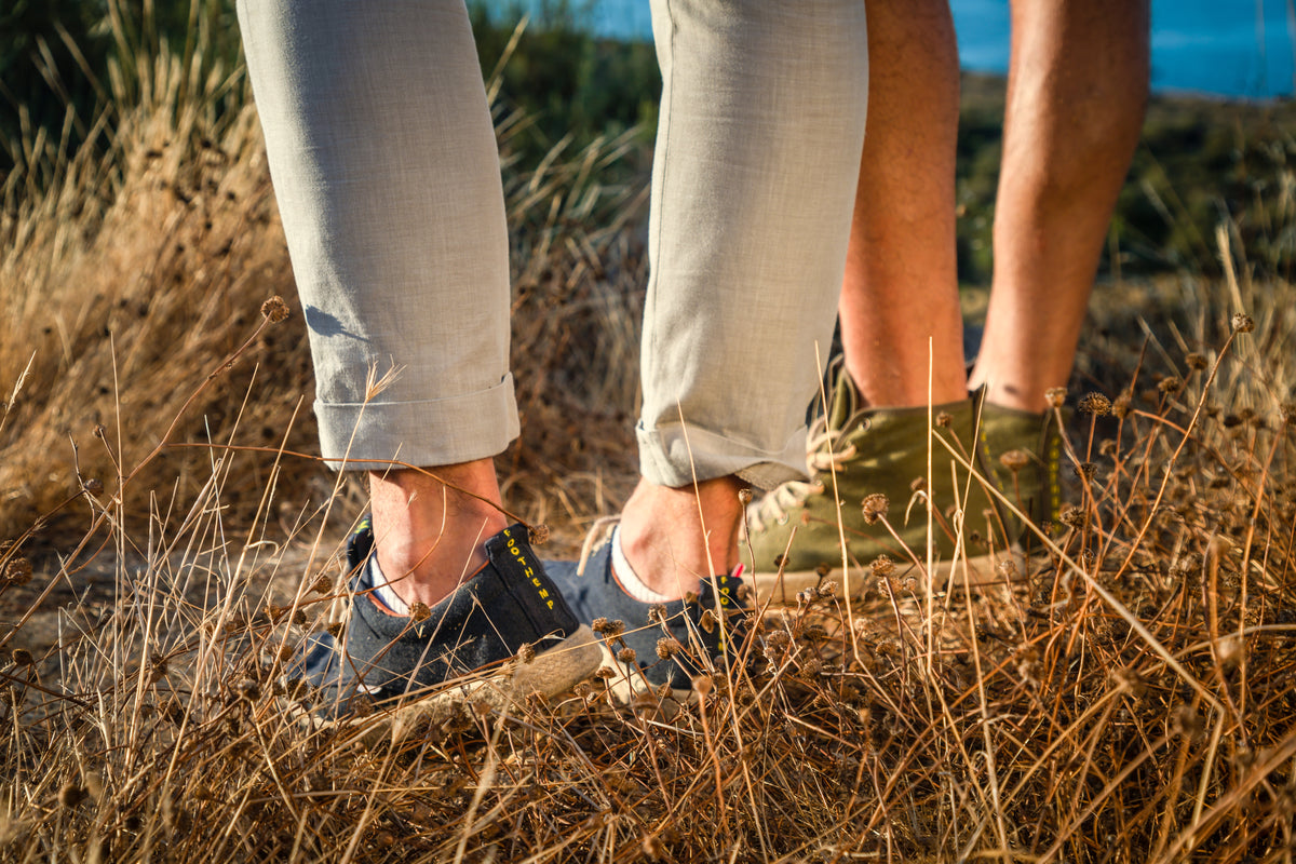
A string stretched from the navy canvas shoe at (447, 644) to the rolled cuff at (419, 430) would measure 16.4 centimeters.
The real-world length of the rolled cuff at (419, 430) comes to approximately 13.8 centimeters.
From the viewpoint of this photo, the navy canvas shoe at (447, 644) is 85.4 centimeters away.
